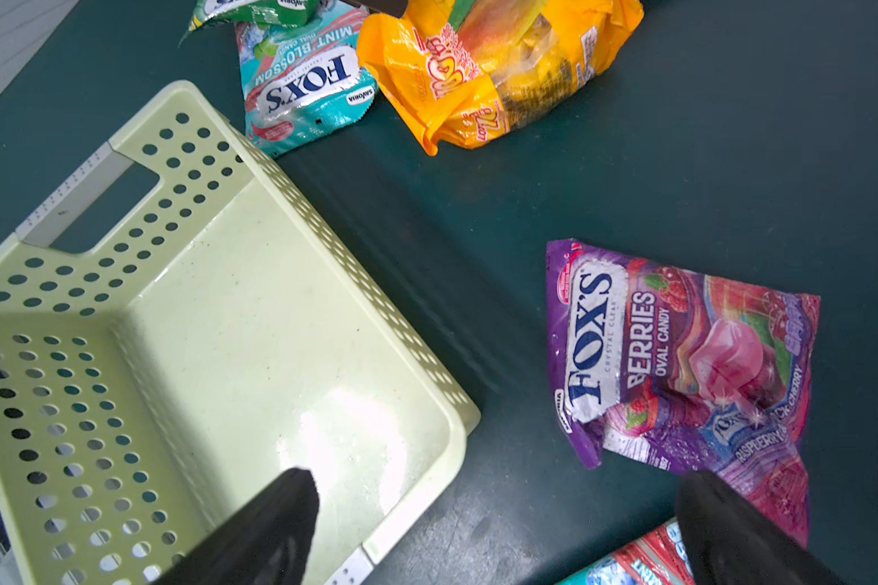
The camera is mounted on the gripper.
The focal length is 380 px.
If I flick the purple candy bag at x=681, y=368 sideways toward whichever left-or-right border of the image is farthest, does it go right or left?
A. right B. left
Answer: B. left
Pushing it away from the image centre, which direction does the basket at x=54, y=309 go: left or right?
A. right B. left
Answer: B. left
